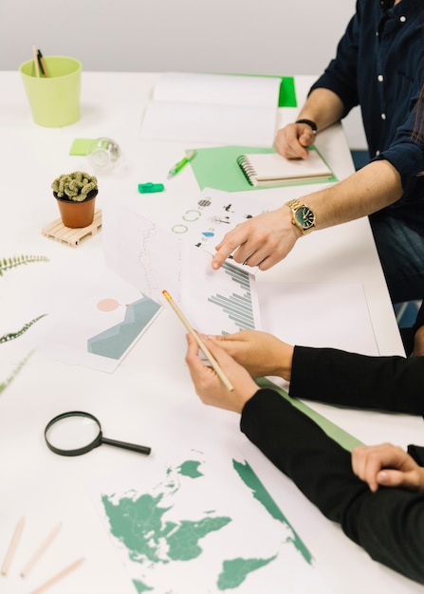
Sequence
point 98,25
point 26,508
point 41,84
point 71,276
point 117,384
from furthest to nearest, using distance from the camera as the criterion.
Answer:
point 98,25 → point 41,84 → point 71,276 → point 117,384 → point 26,508

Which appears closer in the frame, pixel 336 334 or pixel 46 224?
pixel 336 334

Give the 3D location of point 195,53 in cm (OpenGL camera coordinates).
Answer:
(-7, 111, -278)

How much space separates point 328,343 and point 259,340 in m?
0.15

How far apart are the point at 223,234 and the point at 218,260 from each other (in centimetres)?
21

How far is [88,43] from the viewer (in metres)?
2.73

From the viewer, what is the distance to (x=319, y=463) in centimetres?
81

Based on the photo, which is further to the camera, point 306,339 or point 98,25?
point 98,25

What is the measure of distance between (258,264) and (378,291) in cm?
24

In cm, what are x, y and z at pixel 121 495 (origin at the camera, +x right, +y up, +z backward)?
(-12, -26, -79)

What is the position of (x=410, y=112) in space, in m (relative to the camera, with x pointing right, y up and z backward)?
(0.45, 0.41, -1.37)

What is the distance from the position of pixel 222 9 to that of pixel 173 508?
7.88 feet

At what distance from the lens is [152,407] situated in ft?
3.03

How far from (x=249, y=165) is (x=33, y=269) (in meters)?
0.61

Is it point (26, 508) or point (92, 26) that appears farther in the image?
point (92, 26)

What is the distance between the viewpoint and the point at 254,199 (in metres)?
1.40

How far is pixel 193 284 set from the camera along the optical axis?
3.42 ft

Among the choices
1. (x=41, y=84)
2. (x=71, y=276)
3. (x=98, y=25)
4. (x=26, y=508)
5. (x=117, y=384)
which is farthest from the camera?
(x=98, y=25)

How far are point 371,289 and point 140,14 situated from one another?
6.55 ft

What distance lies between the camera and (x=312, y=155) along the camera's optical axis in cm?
159

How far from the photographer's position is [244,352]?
0.95 meters

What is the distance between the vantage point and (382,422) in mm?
921

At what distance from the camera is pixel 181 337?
105cm
